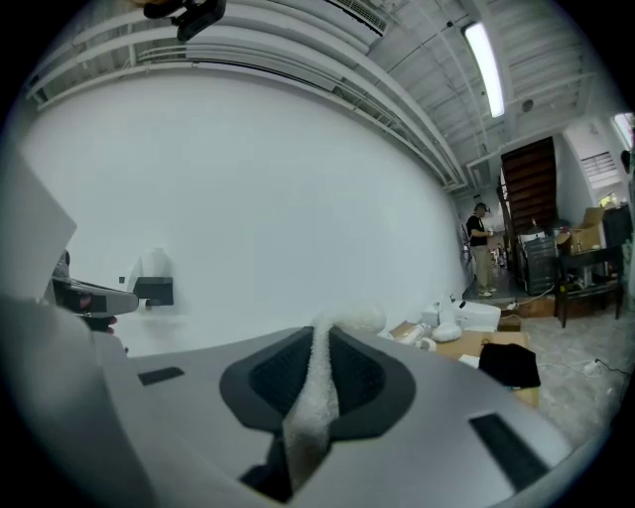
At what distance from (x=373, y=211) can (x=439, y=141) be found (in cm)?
158.3

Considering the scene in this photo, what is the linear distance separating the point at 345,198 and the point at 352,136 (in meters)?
0.684

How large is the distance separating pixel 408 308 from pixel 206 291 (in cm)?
127.4

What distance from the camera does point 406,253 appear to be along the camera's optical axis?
3.666 ft

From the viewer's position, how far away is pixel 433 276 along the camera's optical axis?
1362mm

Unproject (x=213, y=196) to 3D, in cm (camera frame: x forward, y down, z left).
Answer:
(50.3, -22.8, 42.6)

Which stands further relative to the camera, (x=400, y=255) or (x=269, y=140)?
(x=400, y=255)

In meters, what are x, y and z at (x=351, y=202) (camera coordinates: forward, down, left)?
(0.881, -0.314, -0.193)

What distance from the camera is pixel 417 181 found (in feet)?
5.154

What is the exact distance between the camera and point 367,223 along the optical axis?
923mm

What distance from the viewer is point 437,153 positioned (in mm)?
1497

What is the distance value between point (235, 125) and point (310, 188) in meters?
0.535

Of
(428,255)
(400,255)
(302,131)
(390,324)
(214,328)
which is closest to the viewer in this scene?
(214,328)

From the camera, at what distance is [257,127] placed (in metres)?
0.637

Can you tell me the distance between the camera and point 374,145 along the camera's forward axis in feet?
3.926

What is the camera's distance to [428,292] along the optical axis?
4.129ft

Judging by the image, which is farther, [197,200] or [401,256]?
[401,256]
